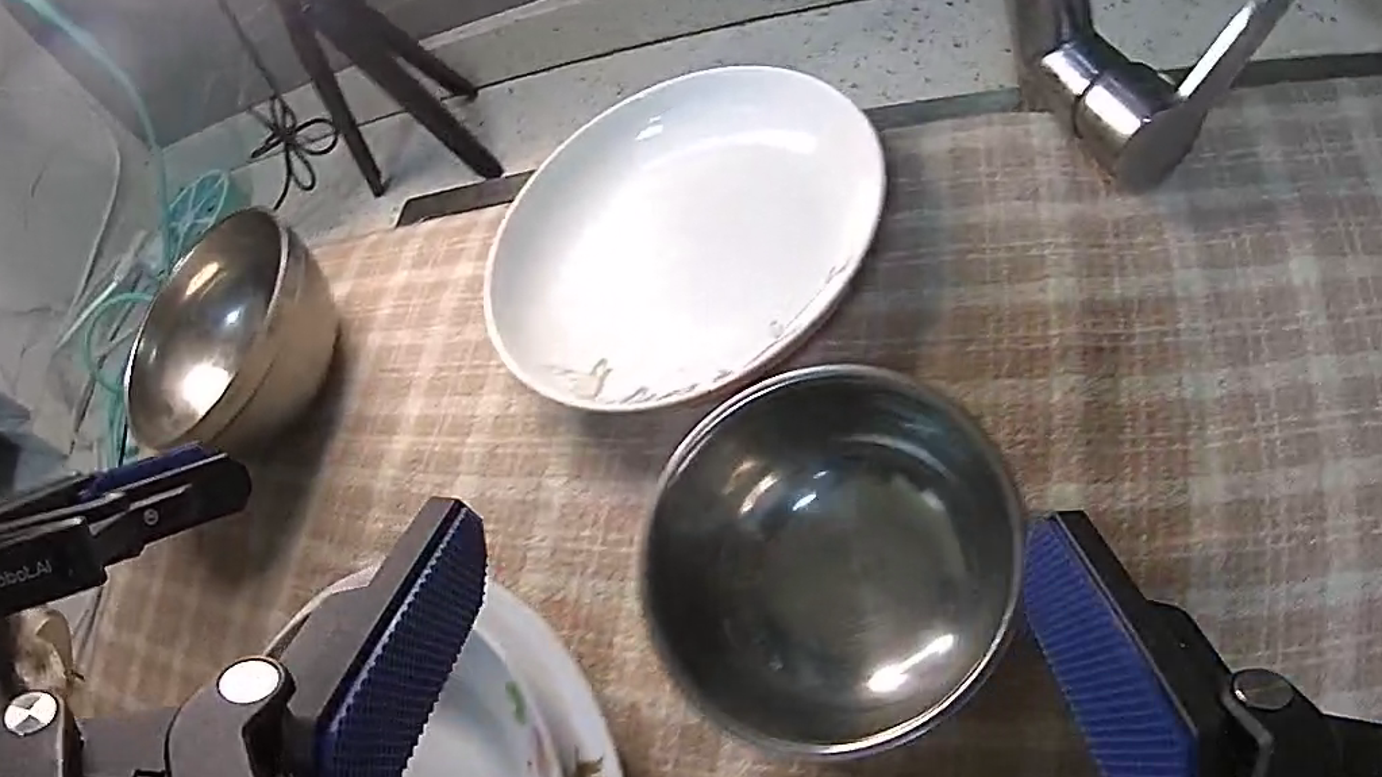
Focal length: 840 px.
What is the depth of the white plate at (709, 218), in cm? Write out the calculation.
Real size: about 18.1 cm
Edges: (505, 364), (862, 115)
Apparent size = sqrt((862 - 505)^2 + (364 - 115)^2) = 435 px
Distance = focal length * real size / apparent size = 840 * 18.1 / 435 = 35.0 cm
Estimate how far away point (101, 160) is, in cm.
62.0
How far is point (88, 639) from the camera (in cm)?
42.4
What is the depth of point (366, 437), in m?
0.378
